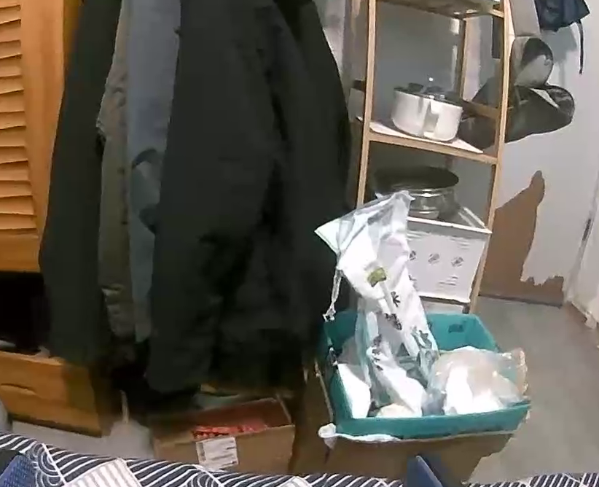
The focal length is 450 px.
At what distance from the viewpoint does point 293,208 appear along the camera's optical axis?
666mm

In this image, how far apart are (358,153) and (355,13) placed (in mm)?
402

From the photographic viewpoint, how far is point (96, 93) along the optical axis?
1.893 feet

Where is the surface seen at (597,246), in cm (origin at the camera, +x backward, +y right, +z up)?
(-169.1, 135.2, 5.4)

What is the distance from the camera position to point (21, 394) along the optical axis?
809mm

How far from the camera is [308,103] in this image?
2.179 ft

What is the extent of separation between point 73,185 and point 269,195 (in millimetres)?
291

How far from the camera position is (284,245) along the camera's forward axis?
0.687 m

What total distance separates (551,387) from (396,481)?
1170 mm

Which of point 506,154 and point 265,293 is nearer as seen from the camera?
point 265,293

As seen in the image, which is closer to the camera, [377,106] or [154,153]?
[154,153]

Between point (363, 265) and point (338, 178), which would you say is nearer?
point (363, 265)

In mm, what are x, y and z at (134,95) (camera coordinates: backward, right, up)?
(-561, -214, 211)

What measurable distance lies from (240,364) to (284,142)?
15.50 inches

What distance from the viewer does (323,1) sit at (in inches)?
39.04

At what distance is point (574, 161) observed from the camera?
1.629 metres

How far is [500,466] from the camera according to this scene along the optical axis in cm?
97.8
